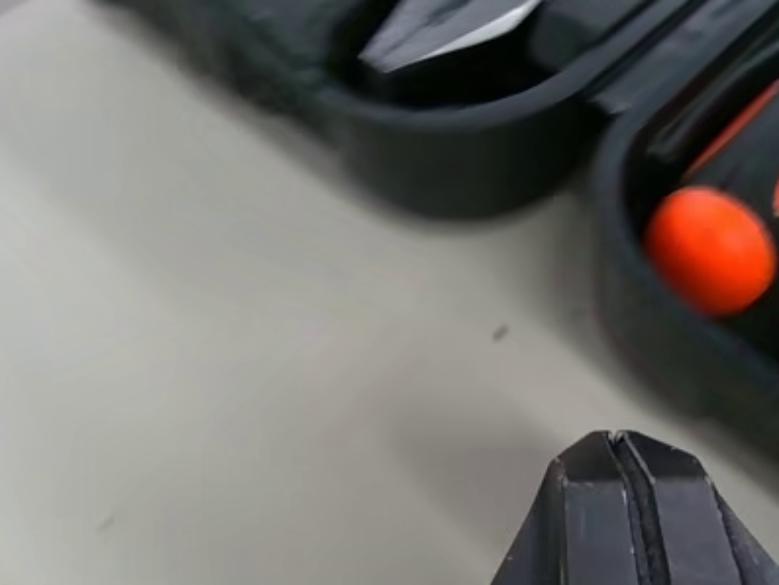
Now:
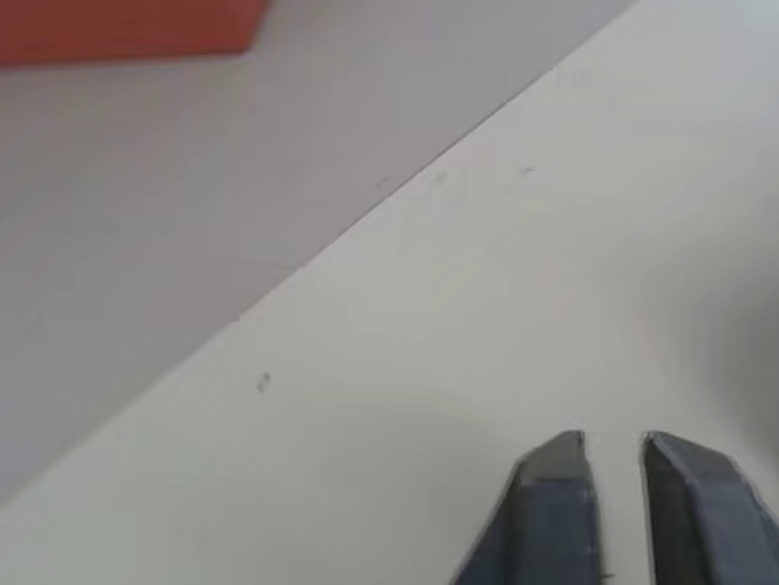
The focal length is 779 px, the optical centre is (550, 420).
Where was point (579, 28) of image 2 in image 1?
out of view
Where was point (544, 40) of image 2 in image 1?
out of view
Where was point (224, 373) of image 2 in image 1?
out of view
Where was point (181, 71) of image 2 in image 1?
out of view
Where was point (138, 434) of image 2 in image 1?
out of view
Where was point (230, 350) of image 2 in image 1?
out of view
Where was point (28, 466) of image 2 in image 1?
out of view
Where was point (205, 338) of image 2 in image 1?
out of view
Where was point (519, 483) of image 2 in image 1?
on the gripper
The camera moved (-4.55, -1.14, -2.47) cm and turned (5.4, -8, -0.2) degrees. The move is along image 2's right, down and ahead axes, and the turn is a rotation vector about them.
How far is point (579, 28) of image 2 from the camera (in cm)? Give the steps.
Same point in image 1: out of view, so can't triangulate
Estimated depth ≈ 26.3 cm
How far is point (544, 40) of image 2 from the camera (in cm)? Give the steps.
Same point in image 1: out of view, so can't triangulate
Estimated depth ≈ 26.1 cm
